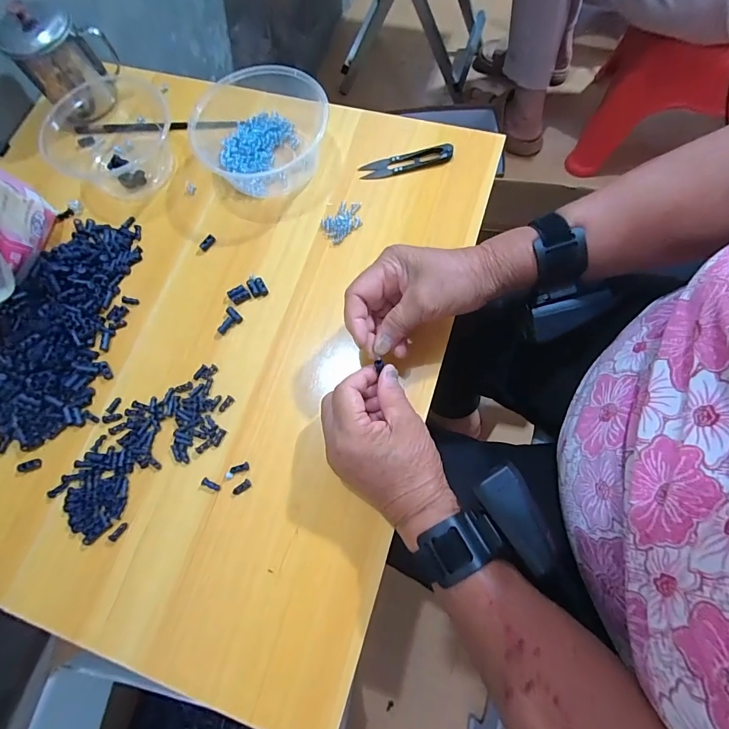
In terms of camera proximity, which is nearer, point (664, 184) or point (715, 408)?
point (715, 408)

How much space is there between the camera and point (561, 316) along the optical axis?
0.308 meters

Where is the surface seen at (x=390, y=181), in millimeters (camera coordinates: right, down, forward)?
(28, -199, 416)

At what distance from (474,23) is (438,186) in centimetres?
99.3

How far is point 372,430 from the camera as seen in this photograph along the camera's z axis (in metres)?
0.285

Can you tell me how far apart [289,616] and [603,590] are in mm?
232

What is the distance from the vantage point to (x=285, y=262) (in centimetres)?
40.1

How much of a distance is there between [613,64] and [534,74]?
351 millimetres

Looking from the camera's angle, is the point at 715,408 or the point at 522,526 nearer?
the point at 715,408

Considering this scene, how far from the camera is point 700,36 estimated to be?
0.679 m

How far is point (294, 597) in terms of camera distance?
0.310 meters

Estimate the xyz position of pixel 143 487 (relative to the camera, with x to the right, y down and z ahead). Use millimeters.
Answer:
(-201, 112, 347)

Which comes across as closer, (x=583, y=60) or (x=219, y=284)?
(x=219, y=284)

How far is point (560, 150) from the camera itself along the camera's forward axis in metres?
1.039

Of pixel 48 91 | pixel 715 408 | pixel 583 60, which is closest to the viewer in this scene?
pixel 715 408

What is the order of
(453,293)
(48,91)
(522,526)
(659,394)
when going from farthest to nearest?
(48,91) → (453,293) → (522,526) → (659,394)

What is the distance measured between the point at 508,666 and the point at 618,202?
0.309 meters

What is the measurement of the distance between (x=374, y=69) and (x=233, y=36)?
40.7cm

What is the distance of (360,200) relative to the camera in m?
0.413

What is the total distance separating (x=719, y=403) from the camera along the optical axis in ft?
0.659

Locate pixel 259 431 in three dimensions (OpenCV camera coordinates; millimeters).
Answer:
(-97, 62, 353)

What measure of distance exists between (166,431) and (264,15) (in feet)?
3.414

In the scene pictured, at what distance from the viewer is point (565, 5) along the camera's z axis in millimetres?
771
